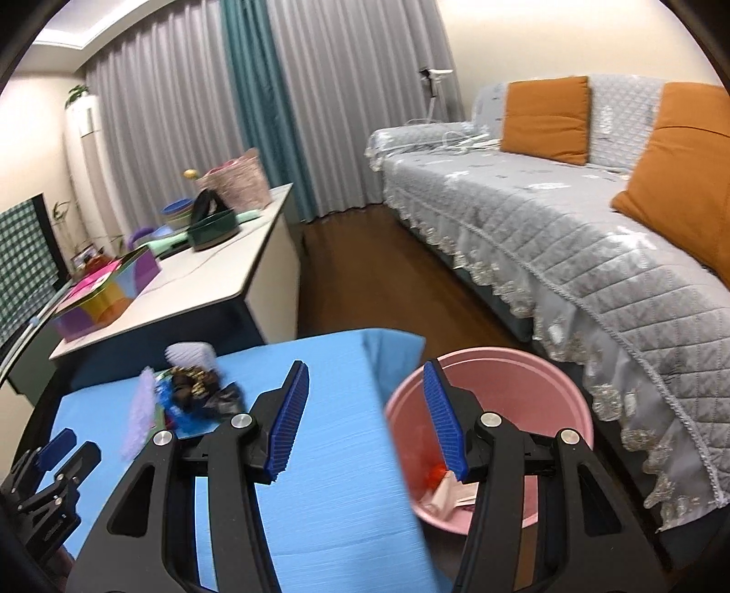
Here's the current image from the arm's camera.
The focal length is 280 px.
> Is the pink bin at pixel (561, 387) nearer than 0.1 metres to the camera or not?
No
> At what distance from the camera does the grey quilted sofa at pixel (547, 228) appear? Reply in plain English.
The z-distance from the camera to the grey quilted sofa at pixel (547, 228) is 0.427 metres.
